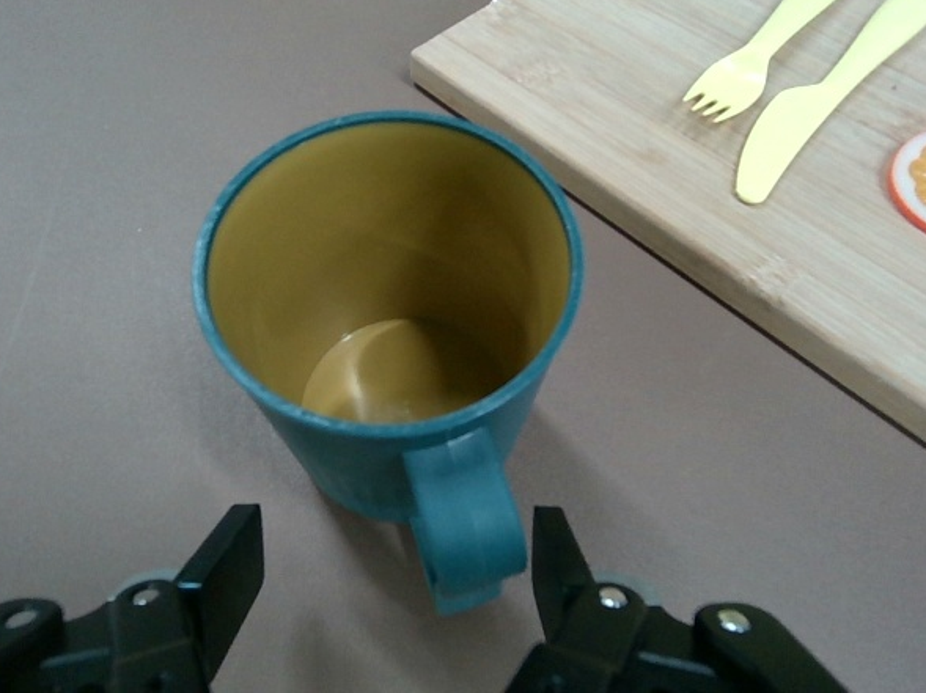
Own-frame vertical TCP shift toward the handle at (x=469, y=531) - up
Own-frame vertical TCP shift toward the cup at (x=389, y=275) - up
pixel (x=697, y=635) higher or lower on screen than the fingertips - lower
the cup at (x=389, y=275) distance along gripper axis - 42 mm
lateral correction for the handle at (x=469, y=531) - right 17 mm
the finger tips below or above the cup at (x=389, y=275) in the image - below
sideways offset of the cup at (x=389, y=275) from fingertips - left 4 mm
